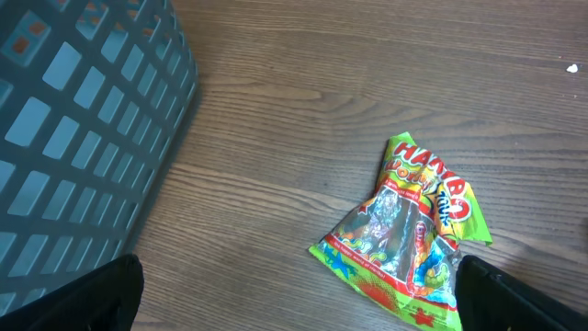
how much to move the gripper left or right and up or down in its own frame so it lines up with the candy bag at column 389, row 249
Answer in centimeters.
8.4 right; 11.2 down

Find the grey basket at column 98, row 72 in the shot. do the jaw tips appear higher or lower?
lower

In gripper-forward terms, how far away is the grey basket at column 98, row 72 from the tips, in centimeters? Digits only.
13.3

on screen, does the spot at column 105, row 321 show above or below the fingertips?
below

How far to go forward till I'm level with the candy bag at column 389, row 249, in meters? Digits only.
0.136

